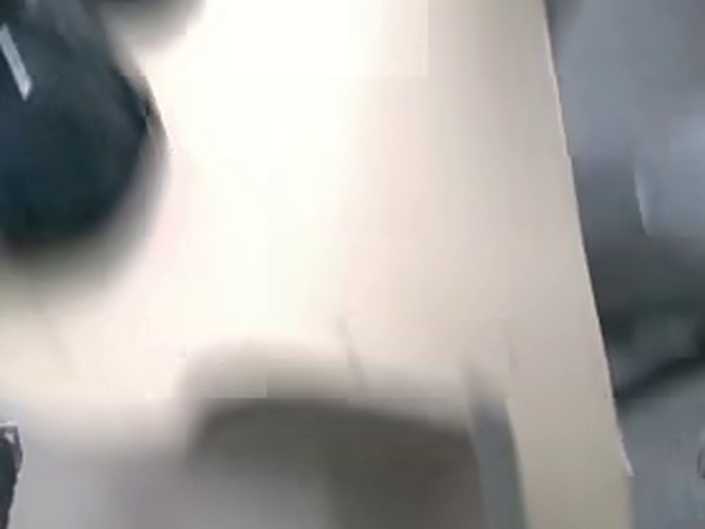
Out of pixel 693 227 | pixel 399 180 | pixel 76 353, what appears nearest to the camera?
pixel 76 353

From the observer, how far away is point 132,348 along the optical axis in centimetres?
18.7

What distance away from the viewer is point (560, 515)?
19.4 centimetres

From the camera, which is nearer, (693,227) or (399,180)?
(399,180)

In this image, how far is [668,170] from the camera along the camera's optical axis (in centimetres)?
45.4

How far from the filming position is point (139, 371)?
0.18 meters

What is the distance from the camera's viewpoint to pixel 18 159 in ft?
0.64

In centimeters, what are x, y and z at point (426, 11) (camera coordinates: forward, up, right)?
(27.2, 6.6, 1.9)

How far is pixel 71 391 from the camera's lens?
17.8cm

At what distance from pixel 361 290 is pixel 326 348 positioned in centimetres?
1.8

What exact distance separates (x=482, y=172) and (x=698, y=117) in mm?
257

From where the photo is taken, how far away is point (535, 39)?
0.912 ft

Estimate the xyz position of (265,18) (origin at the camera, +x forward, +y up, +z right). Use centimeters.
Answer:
(25.2, 6.1, -2.2)

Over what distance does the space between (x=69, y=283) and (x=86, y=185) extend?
2.1cm

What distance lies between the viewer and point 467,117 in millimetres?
254

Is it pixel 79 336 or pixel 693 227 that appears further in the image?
pixel 693 227

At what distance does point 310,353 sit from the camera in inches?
7.82

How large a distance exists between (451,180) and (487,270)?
1.01 inches

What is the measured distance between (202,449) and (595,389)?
3.45 inches

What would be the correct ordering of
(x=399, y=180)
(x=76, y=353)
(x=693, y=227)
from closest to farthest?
(x=76, y=353)
(x=399, y=180)
(x=693, y=227)

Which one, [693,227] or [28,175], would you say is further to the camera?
[693,227]

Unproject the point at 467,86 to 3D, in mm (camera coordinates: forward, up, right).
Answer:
(260, 44, 28)

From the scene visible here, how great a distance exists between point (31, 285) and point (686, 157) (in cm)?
33.9
